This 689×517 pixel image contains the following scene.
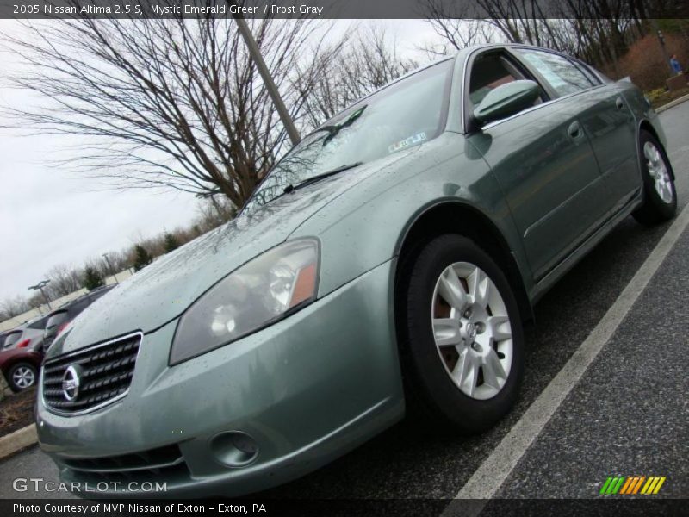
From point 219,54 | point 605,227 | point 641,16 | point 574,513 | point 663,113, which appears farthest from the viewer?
point 641,16

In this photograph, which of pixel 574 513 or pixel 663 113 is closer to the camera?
pixel 574 513

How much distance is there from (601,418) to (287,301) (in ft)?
3.87

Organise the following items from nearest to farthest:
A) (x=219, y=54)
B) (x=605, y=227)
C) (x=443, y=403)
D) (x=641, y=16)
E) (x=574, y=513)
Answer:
1. (x=574, y=513)
2. (x=443, y=403)
3. (x=605, y=227)
4. (x=219, y=54)
5. (x=641, y=16)

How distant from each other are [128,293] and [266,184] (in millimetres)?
1357

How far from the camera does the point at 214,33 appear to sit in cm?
778

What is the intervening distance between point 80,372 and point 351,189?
3.71 feet

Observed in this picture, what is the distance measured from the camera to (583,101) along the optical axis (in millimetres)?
3213

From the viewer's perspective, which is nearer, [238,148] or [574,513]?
[574,513]

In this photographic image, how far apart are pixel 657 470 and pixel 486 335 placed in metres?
0.69

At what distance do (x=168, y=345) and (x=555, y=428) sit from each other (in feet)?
4.42

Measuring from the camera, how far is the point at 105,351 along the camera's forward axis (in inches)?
68.4

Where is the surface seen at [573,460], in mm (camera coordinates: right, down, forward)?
(724, 639, 1662)

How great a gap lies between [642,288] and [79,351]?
276 cm

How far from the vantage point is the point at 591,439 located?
5.71 ft

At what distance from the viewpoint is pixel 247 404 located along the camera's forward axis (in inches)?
57.4

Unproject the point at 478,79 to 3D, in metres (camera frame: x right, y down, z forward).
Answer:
(0.72, -0.96, 2.81)

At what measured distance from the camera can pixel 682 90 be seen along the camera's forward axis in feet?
62.5

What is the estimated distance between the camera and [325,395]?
5.00ft

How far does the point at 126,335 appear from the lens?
67.2 inches

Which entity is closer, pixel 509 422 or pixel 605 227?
pixel 509 422

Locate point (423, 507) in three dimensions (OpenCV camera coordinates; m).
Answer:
(0.25, 0.79, 1.67)

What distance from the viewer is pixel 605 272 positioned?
11.0 ft
